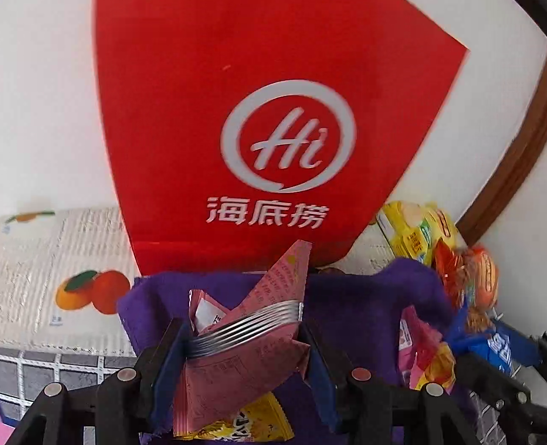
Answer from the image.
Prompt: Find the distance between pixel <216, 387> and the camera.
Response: 3.5 inches

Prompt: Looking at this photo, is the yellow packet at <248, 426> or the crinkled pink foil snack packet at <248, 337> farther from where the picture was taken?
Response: the yellow packet

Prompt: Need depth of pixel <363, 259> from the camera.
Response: 12.9 inches

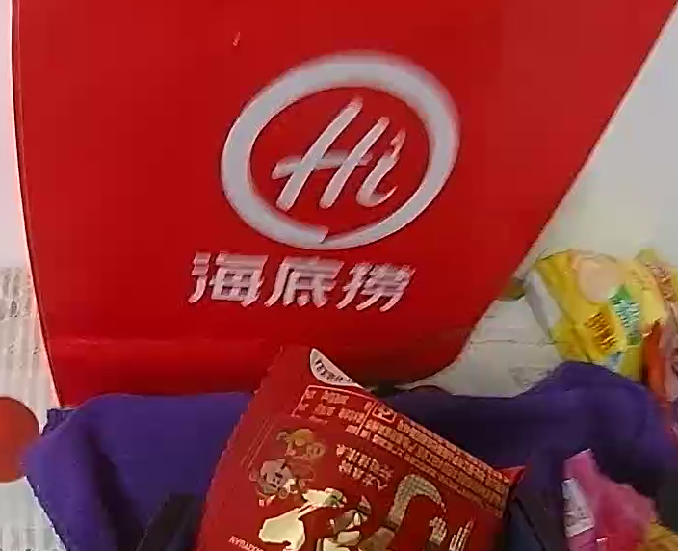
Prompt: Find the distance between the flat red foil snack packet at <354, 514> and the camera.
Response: 3.6 inches

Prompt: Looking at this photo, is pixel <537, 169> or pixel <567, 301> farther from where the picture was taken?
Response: pixel <567, 301>

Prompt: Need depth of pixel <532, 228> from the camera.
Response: 10.3 inches

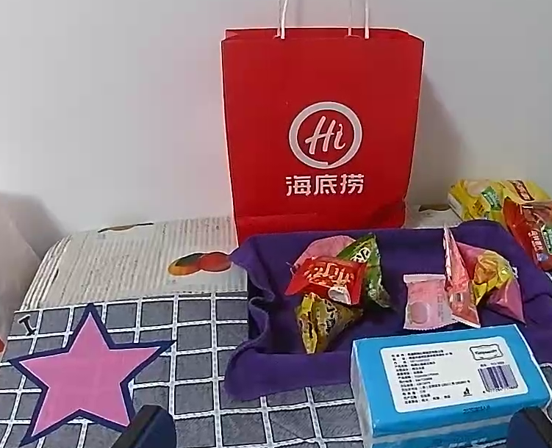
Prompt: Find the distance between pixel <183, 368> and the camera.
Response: 16.3 inches

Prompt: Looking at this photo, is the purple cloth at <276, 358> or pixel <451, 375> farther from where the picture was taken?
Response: the purple cloth at <276, 358>

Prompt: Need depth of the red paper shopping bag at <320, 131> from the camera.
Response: 20.1 inches

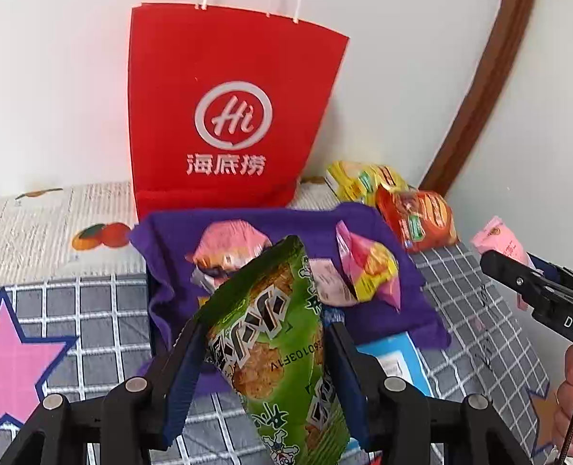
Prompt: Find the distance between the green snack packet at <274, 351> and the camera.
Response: 3.4 inches

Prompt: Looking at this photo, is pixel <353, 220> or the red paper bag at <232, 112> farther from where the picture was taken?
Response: pixel <353, 220>

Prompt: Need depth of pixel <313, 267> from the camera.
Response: 14.1 inches

